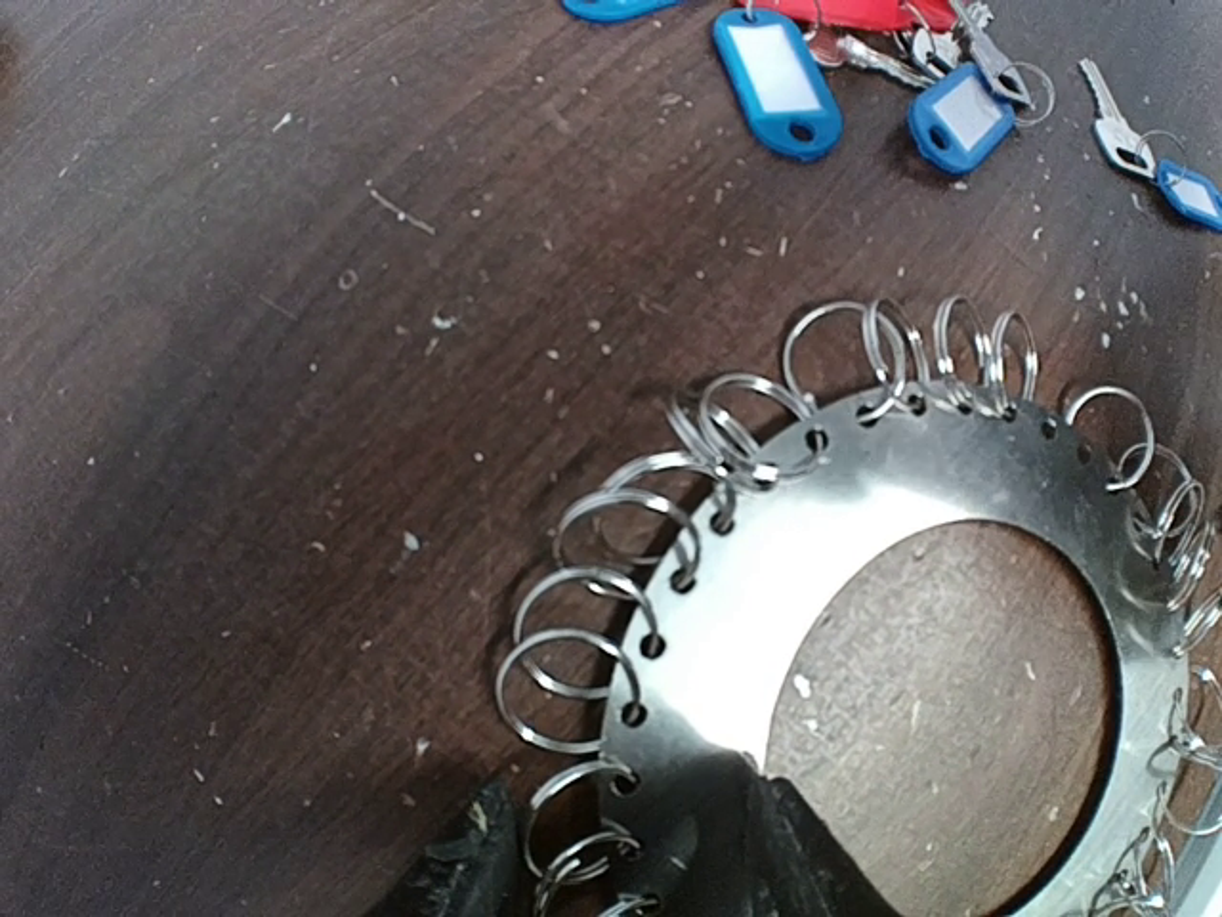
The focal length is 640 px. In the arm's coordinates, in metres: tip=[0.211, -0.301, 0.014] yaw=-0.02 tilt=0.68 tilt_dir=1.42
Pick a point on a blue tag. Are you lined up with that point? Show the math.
Blue tag: at (791, 109)
Where the gripper would land if lowered straight down: (634, 801)
Gap right in the picture ≈ 0.035 m
Gap up in the picture ≈ 0.139 m
Picture right, in the arm's axes = (cos(yaw), sin(yaw)) = (cos(-0.02), sin(-0.02)) = (1.000, -0.020)
Picture up, in the arm's axes = (-sin(yaw), cos(yaw)) = (0.020, 1.000)
Move = gap right × picture right + gap up × picture up = 0.035 × (1.000, -0.020) + 0.139 × (0.020, 1.000) = (0.038, 0.138) m
Target = tip + move = (0.211, -0.301) + (0.038, 0.138) = (0.249, -0.163) m
Length of the move = √(0.038² + 0.138²) = 0.143 m
Lined up (within 0.02 m)? 0.143 ≥ 0.02, so no
